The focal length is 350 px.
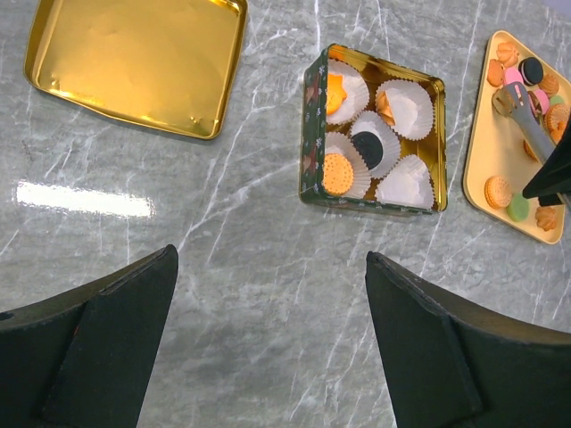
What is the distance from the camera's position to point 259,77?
0.392 meters

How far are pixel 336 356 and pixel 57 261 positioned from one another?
0.296m

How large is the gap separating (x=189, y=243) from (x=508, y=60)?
57.8 cm

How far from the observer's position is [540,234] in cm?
54.9

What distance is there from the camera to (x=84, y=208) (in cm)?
31.1

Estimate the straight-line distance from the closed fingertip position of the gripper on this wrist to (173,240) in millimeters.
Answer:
214

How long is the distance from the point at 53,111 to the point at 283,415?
36.7 centimetres

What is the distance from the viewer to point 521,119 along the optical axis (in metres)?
0.510

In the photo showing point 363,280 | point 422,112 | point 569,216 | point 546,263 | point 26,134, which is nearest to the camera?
point 26,134

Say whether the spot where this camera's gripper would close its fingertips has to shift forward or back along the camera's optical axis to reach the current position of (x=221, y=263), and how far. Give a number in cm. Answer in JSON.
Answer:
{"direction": "forward", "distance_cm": 20.4}

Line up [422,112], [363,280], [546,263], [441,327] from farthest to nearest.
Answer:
[546,263], [422,112], [363,280], [441,327]

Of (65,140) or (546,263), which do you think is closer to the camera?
(65,140)

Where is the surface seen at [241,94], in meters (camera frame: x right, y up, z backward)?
(-0.047, 0.133, -0.382)

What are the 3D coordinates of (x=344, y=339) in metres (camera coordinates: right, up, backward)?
(0.069, -0.140, -0.397)

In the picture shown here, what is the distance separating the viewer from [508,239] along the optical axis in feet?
1.720

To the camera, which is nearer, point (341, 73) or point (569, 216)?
point (341, 73)

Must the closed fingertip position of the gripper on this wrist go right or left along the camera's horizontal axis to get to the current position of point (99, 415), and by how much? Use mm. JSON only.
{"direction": "left", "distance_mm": 42}

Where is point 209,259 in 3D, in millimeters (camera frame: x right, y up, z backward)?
(-75, -43, -349)

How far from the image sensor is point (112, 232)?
0.318 metres

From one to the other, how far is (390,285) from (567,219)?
0.653m

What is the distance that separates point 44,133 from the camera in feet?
1.000

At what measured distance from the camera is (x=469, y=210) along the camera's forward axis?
0.499m

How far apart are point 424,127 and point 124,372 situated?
437 millimetres

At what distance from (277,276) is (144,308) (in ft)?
0.867

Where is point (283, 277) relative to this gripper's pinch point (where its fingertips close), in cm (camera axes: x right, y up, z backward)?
(0.5, -4.9, -22.8)

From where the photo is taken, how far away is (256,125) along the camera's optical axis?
1.263ft

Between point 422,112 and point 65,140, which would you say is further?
point 422,112
